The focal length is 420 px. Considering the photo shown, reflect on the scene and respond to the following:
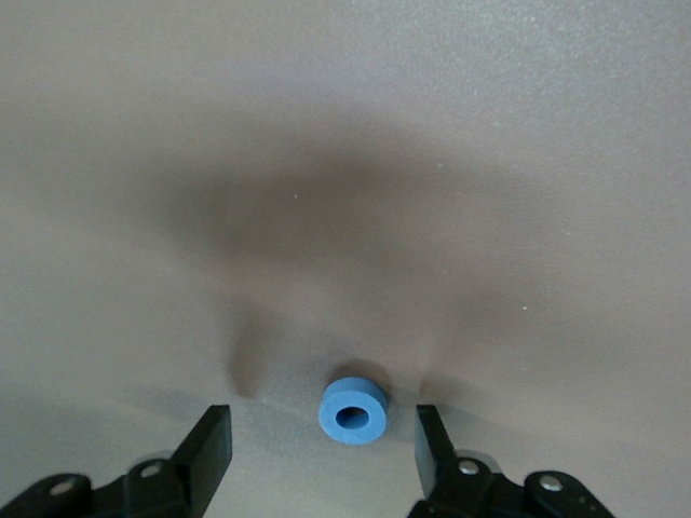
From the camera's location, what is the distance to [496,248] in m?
0.123

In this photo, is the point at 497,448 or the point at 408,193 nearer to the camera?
the point at 408,193

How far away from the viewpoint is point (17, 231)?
0.130 meters

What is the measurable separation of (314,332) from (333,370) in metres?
0.016

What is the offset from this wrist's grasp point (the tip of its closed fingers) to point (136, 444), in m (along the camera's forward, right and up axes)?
(0.000, -0.074, -0.009)

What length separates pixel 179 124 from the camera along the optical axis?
11.4 cm

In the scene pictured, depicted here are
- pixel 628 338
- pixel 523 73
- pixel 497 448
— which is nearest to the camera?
pixel 523 73

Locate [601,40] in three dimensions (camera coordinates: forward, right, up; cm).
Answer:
(10.0, 6.1, 5.4)

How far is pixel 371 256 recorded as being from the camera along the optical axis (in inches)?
4.97

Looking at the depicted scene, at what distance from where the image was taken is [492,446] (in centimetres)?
15.3

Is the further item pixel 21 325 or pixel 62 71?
pixel 21 325

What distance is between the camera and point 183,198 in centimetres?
12.3

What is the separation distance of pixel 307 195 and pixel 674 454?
158mm

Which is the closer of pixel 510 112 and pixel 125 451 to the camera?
pixel 510 112

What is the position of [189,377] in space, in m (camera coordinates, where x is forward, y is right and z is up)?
(0.149, -0.057, -0.041)

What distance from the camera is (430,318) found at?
5.25 inches

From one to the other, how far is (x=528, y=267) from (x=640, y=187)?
0.118 ft

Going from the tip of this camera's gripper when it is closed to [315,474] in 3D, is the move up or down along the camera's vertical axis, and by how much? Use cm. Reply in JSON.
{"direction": "down", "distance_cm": 2.1}

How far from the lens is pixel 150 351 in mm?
146

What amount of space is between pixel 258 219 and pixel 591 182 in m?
0.094

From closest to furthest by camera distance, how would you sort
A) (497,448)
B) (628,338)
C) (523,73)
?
(523,73) → (628,338) → (497,448)

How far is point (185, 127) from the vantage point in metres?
0.114

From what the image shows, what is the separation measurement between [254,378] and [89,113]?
0.316ft

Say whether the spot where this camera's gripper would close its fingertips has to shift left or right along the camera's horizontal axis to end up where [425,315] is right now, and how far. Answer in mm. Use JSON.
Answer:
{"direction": "right", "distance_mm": 35}

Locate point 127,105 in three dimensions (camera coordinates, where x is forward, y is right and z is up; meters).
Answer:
(0.113, -0.060, 0.043)

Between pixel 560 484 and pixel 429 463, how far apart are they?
0.037m

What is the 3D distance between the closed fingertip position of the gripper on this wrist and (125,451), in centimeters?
8.0
